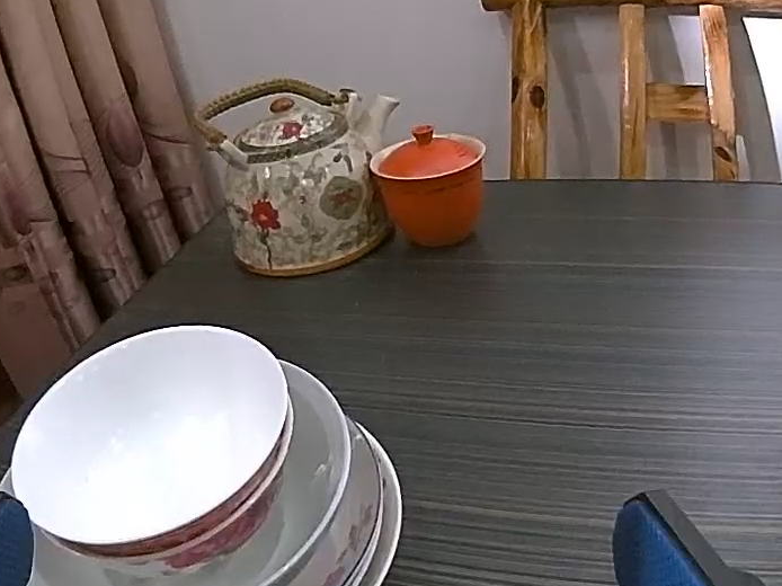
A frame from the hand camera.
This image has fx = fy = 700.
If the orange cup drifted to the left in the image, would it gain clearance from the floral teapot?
No.
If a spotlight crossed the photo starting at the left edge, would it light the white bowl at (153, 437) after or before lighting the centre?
Before.
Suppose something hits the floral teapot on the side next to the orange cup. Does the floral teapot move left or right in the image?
Left.
